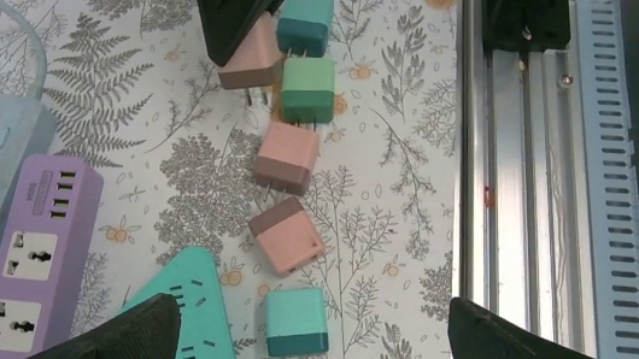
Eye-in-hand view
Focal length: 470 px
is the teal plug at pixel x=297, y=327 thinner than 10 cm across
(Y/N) Y
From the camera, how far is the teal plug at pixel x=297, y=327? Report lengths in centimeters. 31.8 cm
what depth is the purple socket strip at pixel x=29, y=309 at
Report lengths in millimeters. 322 mm
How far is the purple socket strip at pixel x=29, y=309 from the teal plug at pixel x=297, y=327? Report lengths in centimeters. 18.5 cm
